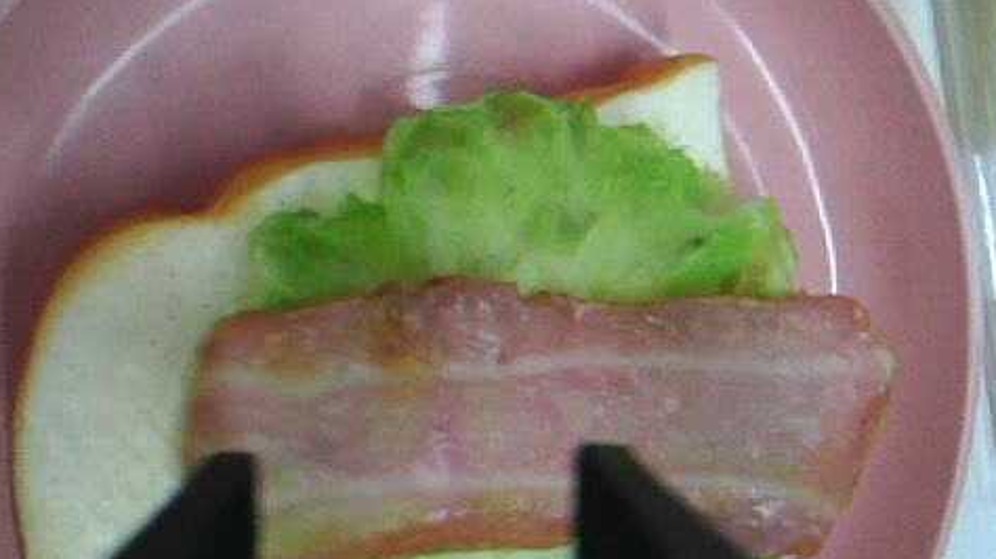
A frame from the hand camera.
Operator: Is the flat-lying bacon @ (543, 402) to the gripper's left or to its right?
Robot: right
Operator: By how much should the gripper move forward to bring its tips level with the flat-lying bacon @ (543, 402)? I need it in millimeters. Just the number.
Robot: 45
